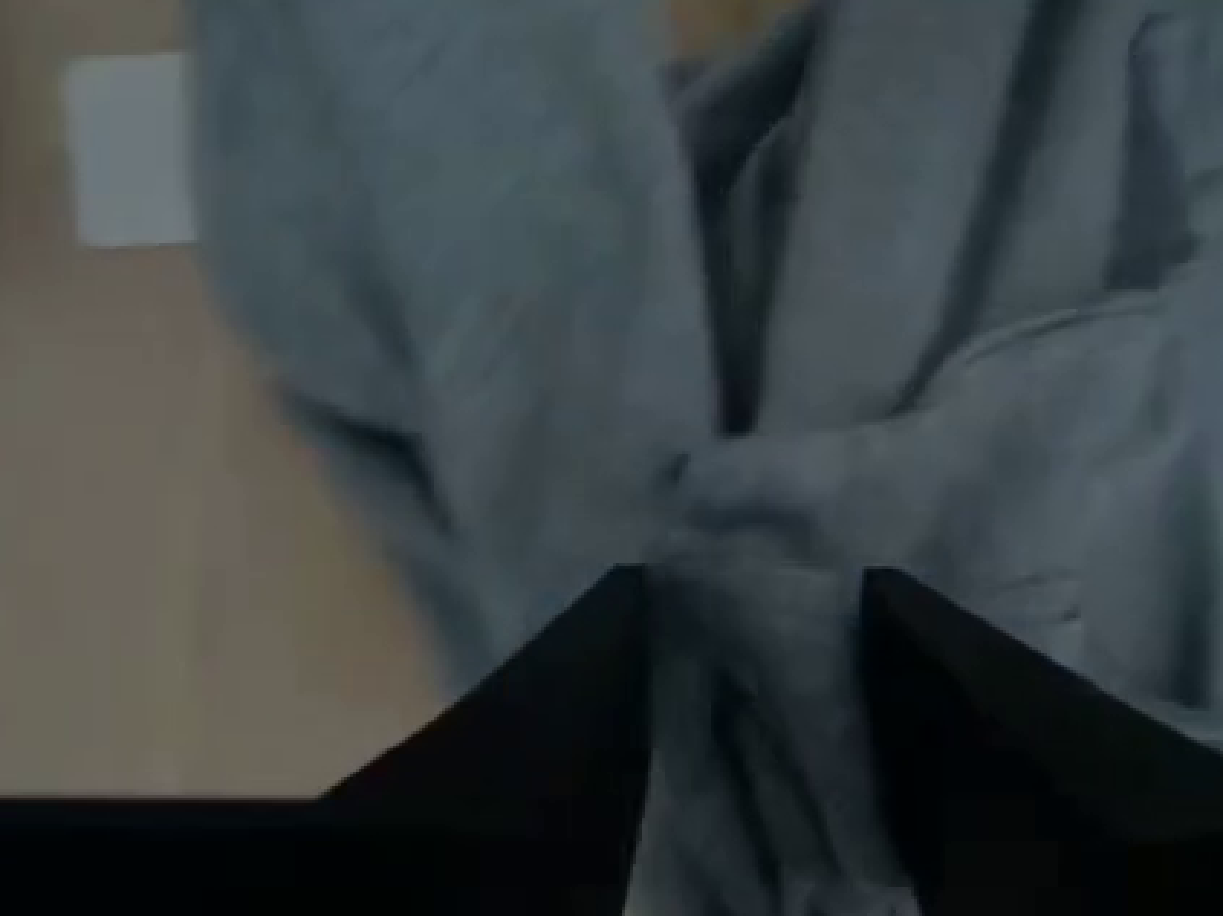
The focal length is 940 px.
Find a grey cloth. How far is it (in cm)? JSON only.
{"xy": [1221, 119], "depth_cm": 21.1}
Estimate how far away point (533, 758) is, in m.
0.062
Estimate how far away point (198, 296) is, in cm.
17.4
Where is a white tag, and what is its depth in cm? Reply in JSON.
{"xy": [122, 91], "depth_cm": 17.5}
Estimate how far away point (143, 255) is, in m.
0.174
